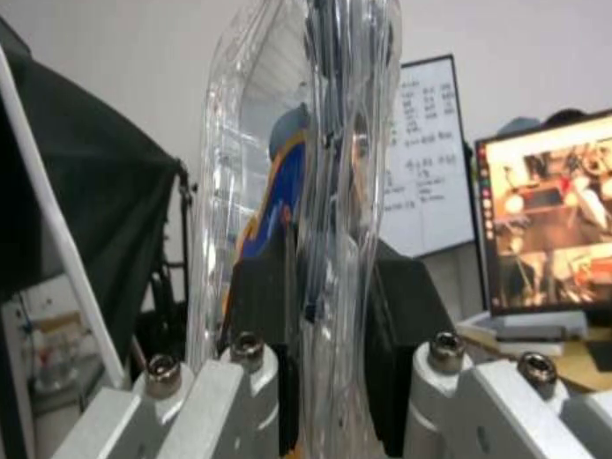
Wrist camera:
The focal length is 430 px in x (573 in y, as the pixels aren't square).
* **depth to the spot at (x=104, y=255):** 42.3 in
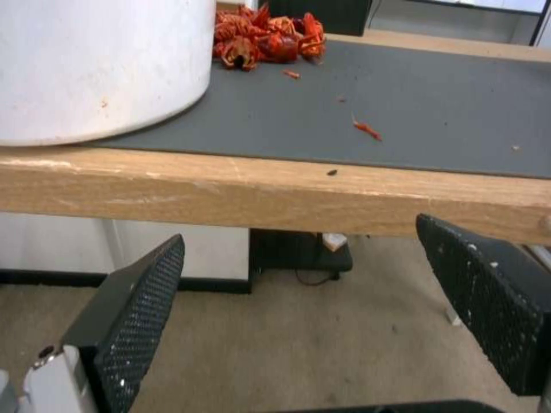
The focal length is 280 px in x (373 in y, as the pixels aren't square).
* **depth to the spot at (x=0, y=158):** 5.5 in
